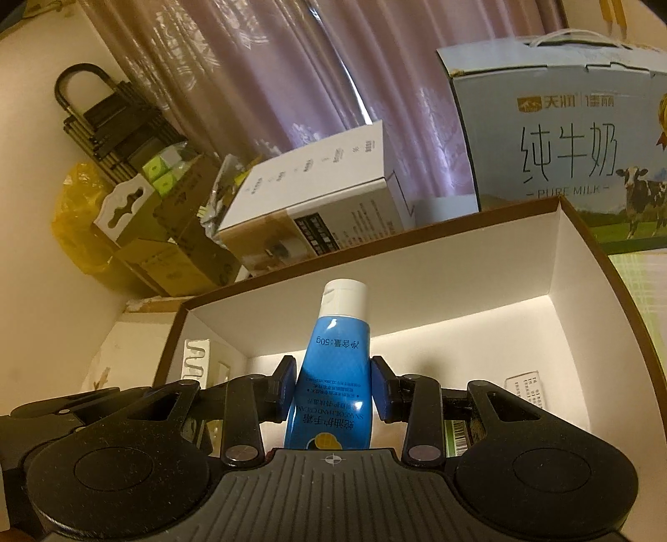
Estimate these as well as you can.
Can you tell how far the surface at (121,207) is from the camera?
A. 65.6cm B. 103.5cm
B.
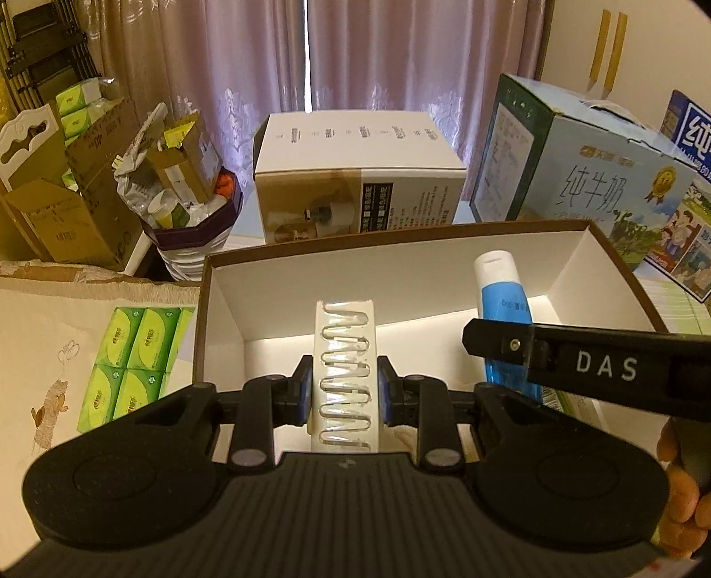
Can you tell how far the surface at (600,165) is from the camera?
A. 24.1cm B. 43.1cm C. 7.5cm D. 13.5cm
A.
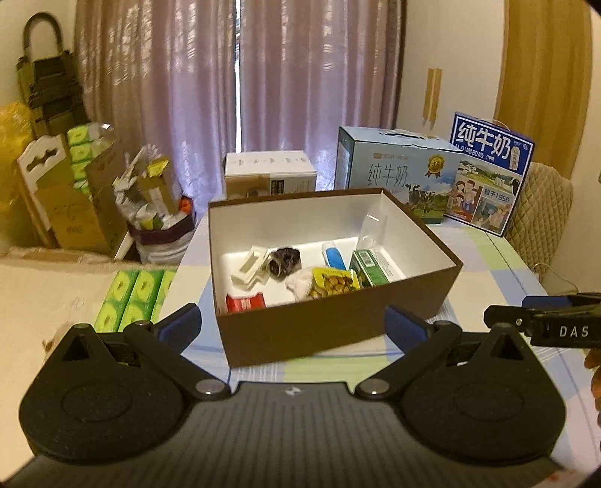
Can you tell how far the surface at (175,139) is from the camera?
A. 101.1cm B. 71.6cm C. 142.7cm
C.
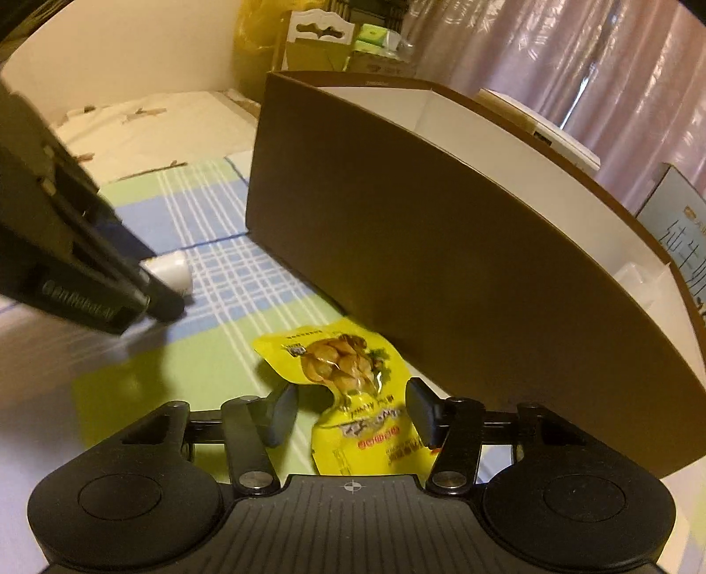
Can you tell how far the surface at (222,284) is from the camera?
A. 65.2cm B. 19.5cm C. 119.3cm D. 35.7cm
B.
